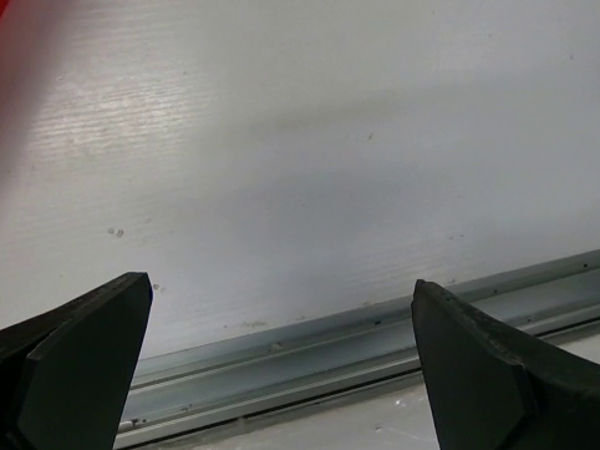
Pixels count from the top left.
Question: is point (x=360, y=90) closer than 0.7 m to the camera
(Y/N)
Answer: Y

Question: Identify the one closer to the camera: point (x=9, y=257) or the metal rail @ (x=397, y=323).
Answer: Going with point (x=9, y=257).

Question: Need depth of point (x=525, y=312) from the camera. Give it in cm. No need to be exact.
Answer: Estimated at 36 cm.

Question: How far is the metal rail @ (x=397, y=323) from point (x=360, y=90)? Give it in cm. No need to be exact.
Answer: Approximately 16 cm.

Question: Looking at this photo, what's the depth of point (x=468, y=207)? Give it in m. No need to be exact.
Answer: I'd estimate 0.33 m.

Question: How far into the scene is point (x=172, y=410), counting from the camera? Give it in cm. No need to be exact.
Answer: 32 cm or so.

